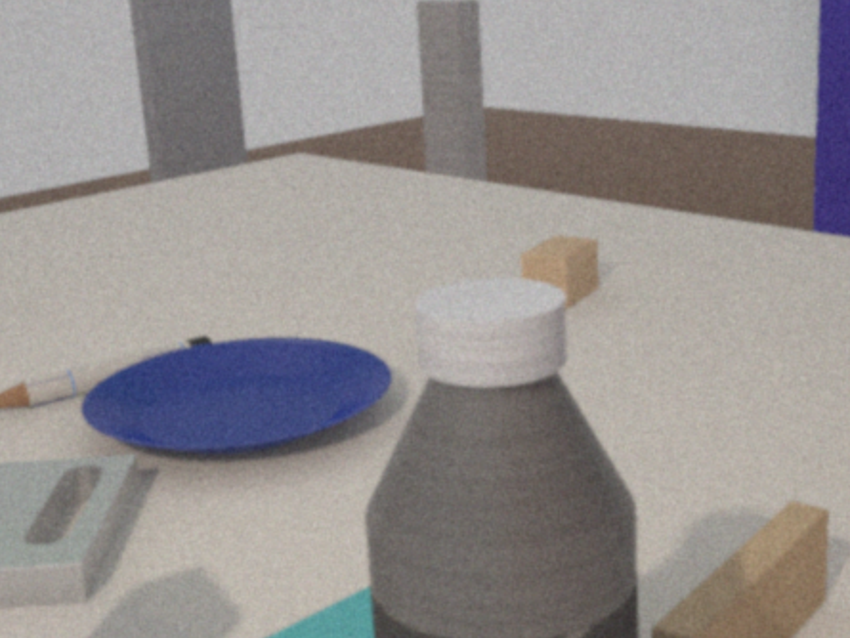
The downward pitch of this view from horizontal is 18 deg.
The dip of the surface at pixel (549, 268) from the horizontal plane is 89 deg.
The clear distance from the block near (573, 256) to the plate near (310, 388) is 140 mm.
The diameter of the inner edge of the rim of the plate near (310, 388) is 142 mm.
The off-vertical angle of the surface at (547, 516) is 27 deg.
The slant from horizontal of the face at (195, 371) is 27 deg.
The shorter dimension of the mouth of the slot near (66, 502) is 17 mm.
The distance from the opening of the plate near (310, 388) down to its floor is 12 mm.
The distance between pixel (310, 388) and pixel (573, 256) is 195 mm.
